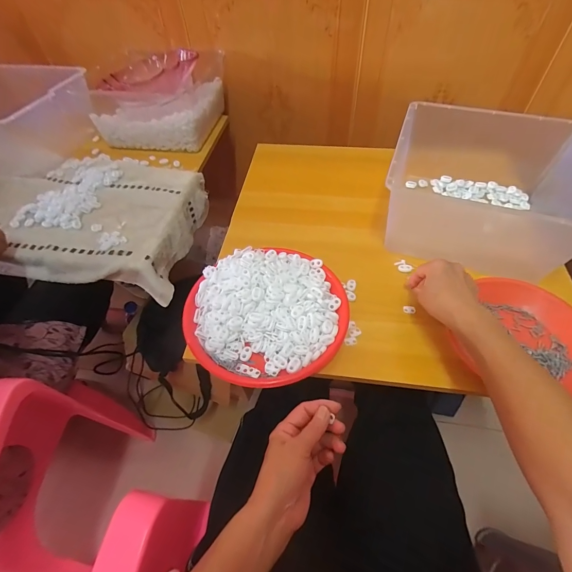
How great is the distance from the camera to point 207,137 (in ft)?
2.64

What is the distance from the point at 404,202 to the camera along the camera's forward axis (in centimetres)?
63.1

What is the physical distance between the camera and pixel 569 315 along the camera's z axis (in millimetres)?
444

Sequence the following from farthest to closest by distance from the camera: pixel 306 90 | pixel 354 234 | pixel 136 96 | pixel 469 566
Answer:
pixel 306 90, pixel 136 96, pixel 354 234, pixel 469 566

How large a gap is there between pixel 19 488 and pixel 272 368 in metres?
0.44

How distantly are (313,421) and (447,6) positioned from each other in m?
0.88

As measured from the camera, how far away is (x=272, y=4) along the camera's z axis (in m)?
0.72

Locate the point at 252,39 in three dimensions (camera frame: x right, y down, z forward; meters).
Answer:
(-0.081, -0.600, 0.783)

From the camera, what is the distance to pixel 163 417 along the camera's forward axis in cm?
89.1

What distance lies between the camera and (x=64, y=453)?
79.4 centimetres

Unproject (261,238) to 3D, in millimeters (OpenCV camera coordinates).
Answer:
(-46, -91, 608)

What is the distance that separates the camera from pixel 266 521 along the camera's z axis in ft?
0.97

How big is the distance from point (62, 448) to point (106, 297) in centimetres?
39.8

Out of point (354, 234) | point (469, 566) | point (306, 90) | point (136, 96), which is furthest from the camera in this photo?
point (306, 90)

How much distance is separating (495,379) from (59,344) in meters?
0.68

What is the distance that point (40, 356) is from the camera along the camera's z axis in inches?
21.68

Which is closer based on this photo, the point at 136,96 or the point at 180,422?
the point at 136,96

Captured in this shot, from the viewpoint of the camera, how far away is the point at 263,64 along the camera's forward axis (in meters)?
0.82

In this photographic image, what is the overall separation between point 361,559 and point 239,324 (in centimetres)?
33.5

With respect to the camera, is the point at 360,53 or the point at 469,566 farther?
the point at 360,53

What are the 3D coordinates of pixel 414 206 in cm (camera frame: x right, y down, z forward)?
(25.2, -15.6, 62.9)

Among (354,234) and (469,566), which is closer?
(469,566)

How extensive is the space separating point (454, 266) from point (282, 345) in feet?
0.84
